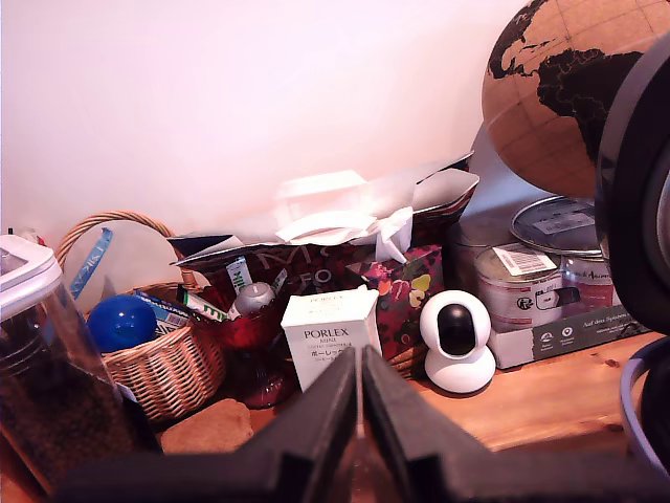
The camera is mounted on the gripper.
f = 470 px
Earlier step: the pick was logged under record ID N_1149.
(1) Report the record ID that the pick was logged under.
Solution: The pick was logged under record ID N_1149.
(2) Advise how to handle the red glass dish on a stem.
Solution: Gently, keeping it upright.
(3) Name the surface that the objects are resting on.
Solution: A wooden surface.
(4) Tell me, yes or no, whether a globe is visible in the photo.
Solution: Yes, a globe is partly visible at the upper right.
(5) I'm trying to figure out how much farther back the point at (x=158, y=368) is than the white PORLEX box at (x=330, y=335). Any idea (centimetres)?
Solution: 8.8 cm
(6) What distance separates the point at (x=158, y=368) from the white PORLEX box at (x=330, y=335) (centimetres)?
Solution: 20.9 cm
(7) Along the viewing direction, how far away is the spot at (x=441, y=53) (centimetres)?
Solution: 58.7 cm
